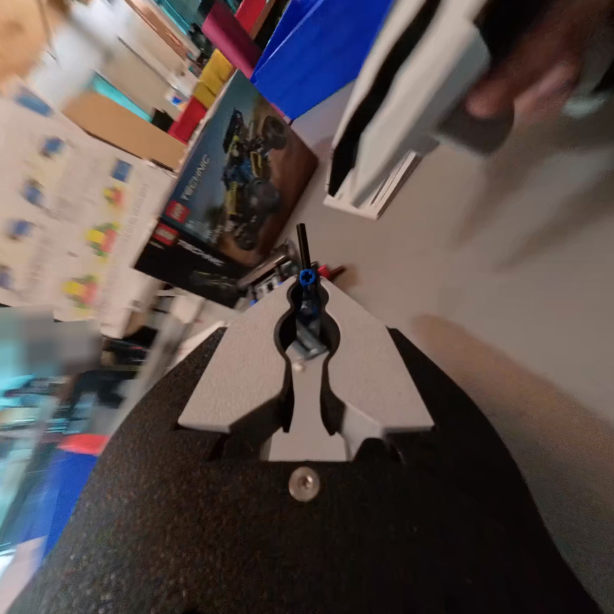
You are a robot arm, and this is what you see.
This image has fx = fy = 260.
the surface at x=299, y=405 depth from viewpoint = 0.228 metres.
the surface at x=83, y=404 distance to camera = 1.664 metres.
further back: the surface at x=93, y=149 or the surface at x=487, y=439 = The surface at x=93, y=149.
